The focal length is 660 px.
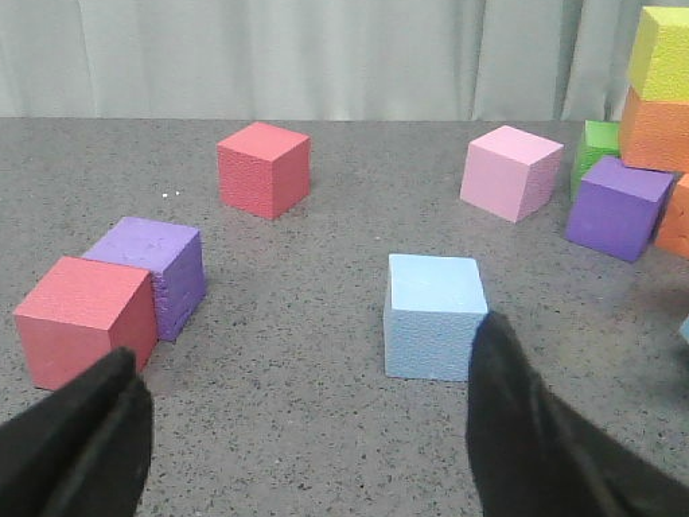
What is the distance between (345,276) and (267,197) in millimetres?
112

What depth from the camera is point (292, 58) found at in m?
0.754

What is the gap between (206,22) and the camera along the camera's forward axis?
28.48 inches

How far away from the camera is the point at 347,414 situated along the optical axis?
0.414m

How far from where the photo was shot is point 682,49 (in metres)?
0.516

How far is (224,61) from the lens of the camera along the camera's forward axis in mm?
750

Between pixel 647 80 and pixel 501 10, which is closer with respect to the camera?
pixel 647 80

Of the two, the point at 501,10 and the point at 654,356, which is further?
the point at 501,10

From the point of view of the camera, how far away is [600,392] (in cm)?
43.9

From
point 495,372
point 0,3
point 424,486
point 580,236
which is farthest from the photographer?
point 0,3

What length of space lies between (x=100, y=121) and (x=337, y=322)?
44.6 cm

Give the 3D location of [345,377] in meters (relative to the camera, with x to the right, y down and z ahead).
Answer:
(0.000, 0.079, 0.440)

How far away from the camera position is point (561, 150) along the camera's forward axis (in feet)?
1.994

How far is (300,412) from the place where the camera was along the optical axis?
16.28 inches

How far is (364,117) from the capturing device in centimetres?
80.0

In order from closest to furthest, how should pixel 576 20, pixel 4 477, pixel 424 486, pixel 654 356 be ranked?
pixel 4 477
pixel 424 486
pixel 654 356
pixel 576 20

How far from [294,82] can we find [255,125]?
0.558 feet

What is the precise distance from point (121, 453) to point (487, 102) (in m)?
0.758

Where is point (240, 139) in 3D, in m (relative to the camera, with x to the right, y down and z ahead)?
(-0.095, -0.108, 0.597)

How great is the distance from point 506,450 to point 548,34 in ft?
2.418

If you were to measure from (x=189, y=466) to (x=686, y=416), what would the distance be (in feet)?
1.008

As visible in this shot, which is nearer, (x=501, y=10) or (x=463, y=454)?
(x=463, y=454)

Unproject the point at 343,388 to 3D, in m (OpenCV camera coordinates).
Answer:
(-0.001, 0.085, 0.432)
